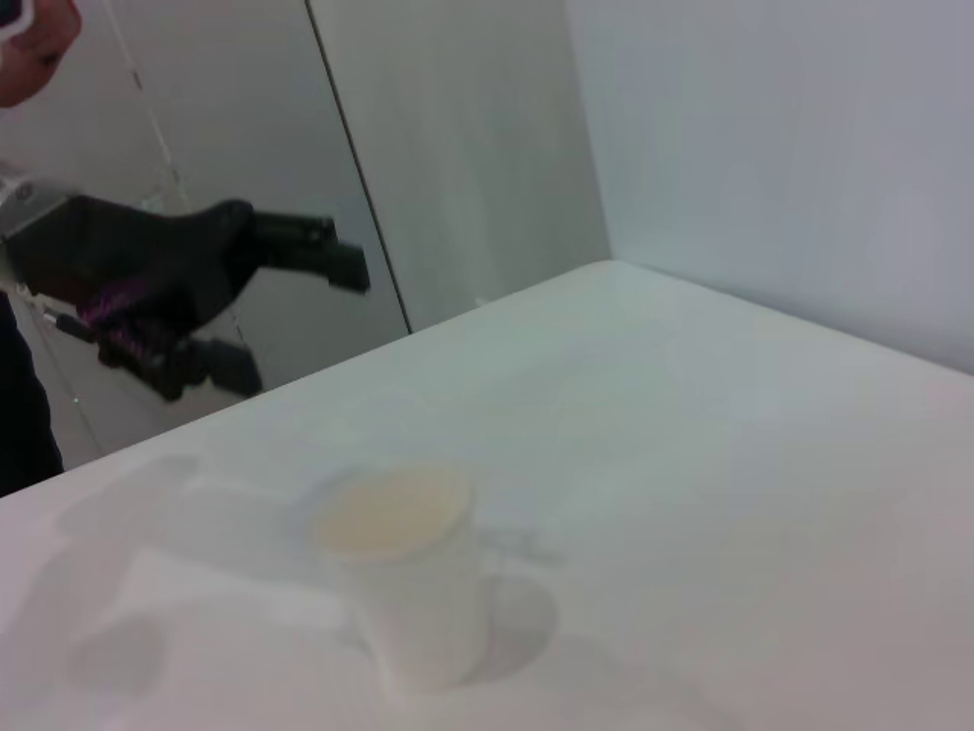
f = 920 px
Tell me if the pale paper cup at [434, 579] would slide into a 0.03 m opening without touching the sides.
No
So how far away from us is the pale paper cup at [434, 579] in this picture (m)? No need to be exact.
Somewhere near 0.39 m.
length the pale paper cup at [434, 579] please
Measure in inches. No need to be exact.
My estimate is 4 in.
